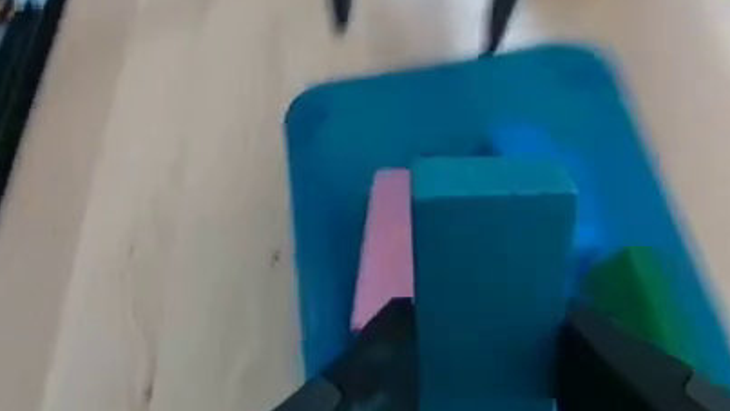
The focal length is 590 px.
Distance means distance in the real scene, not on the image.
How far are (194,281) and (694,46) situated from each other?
0.276m

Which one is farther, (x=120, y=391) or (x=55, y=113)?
(x=55, y=113)

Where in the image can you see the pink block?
(383, 259)

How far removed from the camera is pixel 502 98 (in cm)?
22.1

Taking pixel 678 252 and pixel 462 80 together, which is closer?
pixel 678 252

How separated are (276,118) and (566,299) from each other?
239mm

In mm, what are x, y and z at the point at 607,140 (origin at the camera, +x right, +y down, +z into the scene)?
(86, -23, 201)

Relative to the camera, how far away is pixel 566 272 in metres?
0.083

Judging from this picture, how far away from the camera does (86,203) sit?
0.959 ft

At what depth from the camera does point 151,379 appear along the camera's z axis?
0.242m

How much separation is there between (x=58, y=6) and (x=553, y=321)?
0.382 metres

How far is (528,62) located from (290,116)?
91 millimetres

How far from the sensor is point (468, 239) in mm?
83

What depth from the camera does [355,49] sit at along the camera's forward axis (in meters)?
0.322

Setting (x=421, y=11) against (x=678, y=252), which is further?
(x=421, y=11)

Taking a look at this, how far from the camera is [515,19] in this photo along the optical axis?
32.0 cm

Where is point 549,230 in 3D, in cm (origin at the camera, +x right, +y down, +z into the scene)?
(2.7, 0.4, 8.2)

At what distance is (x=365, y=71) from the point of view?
0.313 m

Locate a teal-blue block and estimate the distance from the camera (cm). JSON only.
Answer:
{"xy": [486, 297], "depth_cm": 8.6}
